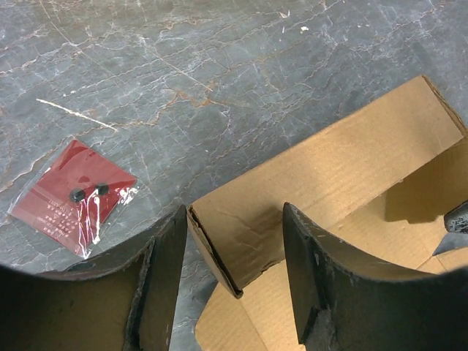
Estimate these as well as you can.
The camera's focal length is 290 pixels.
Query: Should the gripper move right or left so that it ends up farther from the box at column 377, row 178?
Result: left
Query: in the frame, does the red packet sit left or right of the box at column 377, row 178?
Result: left
